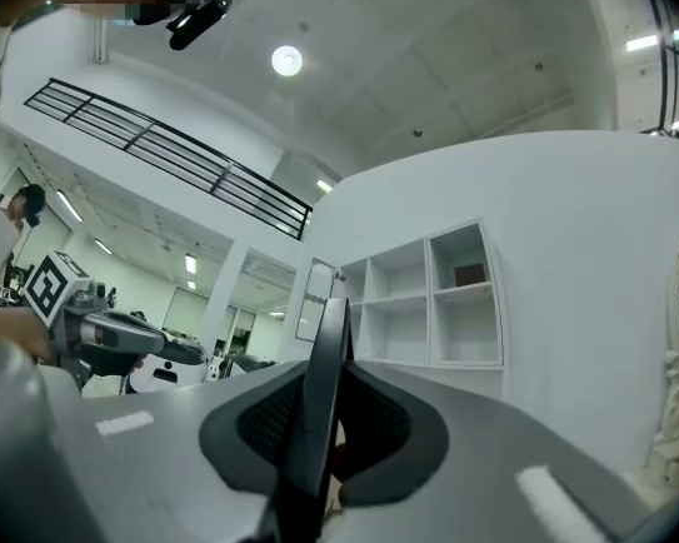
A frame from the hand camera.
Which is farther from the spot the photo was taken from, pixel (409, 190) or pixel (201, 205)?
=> pixel (201, 205)
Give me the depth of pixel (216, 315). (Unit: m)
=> 1.99 m
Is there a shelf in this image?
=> yes
